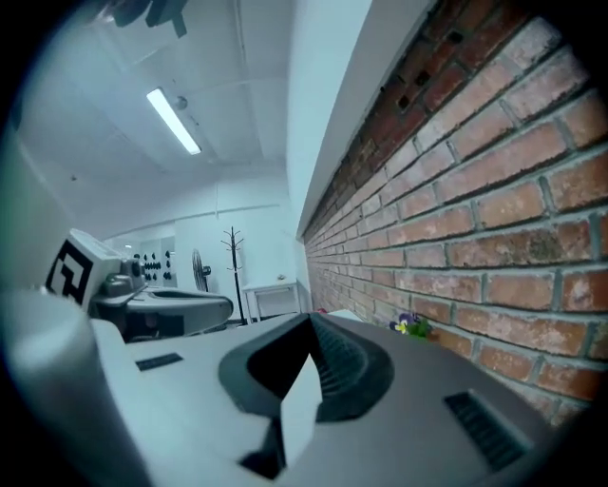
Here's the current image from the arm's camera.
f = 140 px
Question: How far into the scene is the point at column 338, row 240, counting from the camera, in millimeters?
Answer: 807 mm

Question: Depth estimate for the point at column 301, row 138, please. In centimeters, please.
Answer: 76.5 cm

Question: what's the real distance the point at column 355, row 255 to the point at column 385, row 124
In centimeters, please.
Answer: 50.1 cm

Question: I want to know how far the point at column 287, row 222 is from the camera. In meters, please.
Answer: 2.651 m

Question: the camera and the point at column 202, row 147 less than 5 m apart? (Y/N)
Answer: Y

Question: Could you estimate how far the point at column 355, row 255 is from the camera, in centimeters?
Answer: 61.8 cm

